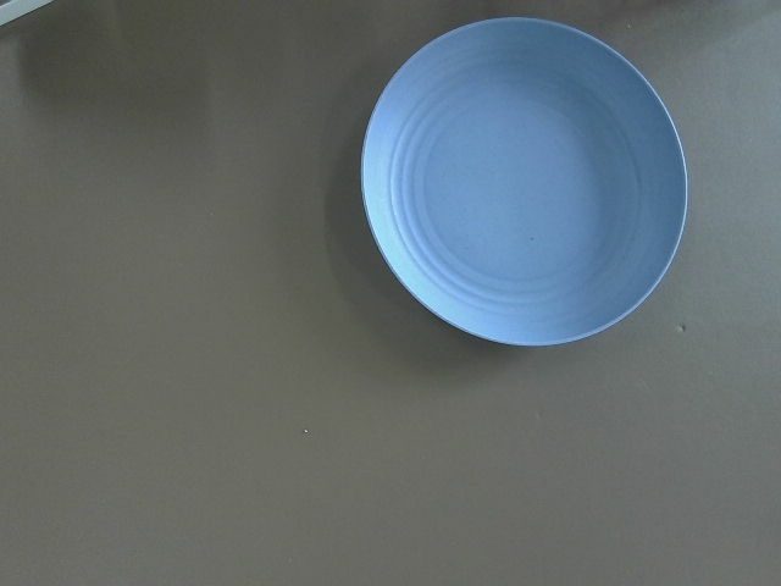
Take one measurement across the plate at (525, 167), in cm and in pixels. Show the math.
Real size: about 22.6 cm
Edge pixels: (363, 181), (686, 181)
Size in pixels = 686 - 363 = 323 px
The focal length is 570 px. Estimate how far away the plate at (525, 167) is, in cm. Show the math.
Distance from the camera = focal length * real size / size in pixels = 570 * 22.6 / 323 = 39.9 cm
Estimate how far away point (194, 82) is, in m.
0.387
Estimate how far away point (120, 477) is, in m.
0.360
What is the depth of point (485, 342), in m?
0.394
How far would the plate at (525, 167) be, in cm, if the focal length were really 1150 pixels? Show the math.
Distance from the camera = focal length * real size / size in pixels = 1150 * 22.6 / 323 = 80.5 cm
